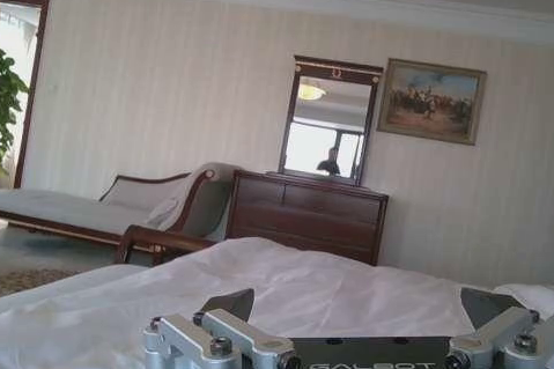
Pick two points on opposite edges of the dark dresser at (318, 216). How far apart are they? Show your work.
True size ≈ 111.9 cm
Opposite edges: (232, 200), (382, 228)
Size in pixels = √((382 − 232)² + (228 − 200)²) = 153 px
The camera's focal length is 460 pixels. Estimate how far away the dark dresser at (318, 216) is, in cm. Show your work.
Distance = focal length × true size / size in pixels = 460 × 111.9 / 153 = 336.4 cm
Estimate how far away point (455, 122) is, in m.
3.647
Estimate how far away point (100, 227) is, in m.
3.226
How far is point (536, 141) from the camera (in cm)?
359.0
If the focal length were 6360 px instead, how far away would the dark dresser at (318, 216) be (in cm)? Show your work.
Distance = focal length × true size / size in pixels = 6360 × 111.9 / 153 = 4651.5 cm
